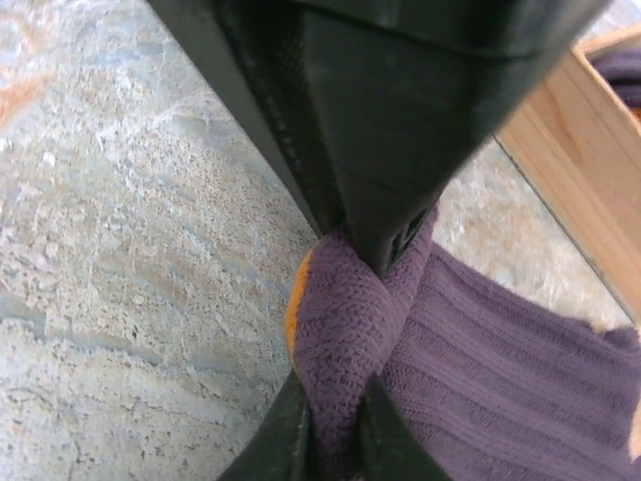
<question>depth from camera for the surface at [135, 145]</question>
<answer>116 millimetres</answer>
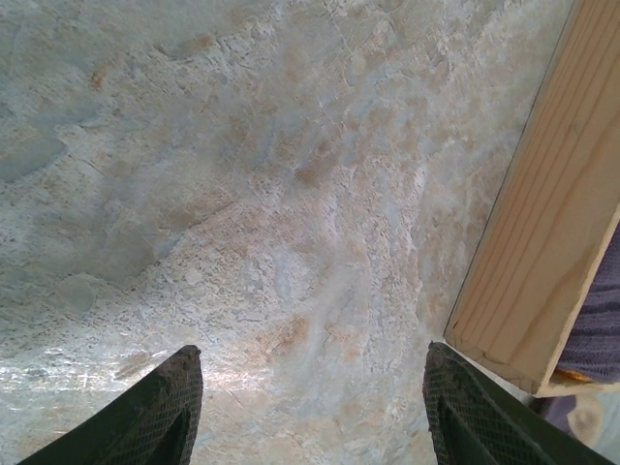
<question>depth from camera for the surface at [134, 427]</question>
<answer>60 millimetres</answer>
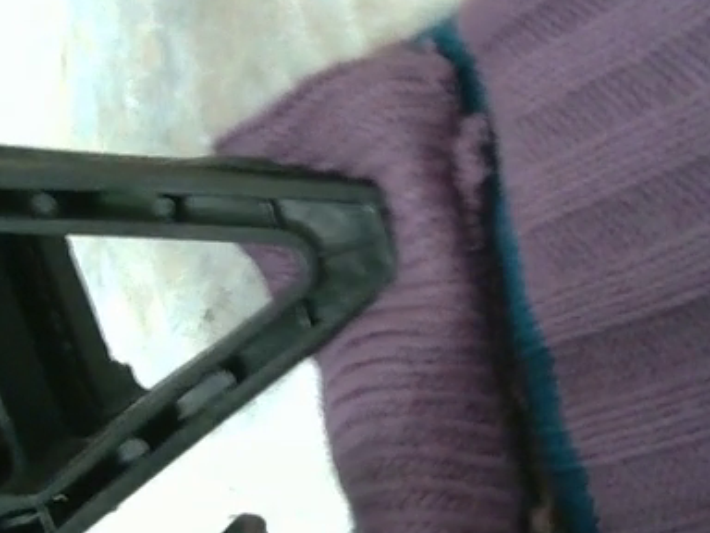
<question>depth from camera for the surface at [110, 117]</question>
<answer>251 millimetres</answer>
